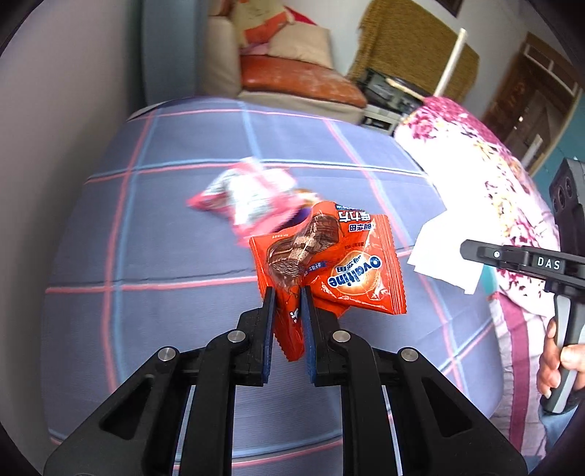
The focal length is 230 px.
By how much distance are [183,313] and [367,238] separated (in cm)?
15.1

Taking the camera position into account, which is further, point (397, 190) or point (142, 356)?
point (397, 190)

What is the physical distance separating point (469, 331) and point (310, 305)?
11.12 inches

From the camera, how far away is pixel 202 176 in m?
0.249

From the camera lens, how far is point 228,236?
214 millimetres

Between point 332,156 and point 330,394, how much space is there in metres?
0.320

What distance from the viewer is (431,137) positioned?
584 millimetres

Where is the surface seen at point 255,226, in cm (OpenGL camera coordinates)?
(-2.5, 1.0, -18.2)

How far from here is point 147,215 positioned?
0.204 meters

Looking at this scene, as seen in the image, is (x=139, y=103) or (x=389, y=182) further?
(x=139, y=103)

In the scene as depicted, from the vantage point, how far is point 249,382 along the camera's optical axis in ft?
0.206

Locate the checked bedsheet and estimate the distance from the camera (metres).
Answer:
(165, 238), 0.196 metres

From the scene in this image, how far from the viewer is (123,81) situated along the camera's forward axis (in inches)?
15.12

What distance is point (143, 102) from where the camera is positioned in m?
0.493

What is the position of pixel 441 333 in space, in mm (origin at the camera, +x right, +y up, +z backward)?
(185, -112, -202)

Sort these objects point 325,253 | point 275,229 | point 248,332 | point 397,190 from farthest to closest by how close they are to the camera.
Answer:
point 397,190, point 275,229, point 325,253, point 248,332

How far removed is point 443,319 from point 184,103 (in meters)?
0.551

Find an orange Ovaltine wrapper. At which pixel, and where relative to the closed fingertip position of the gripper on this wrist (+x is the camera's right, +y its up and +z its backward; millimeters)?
[329,264], offset (25, 20, 4)

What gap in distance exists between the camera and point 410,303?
21.7cm
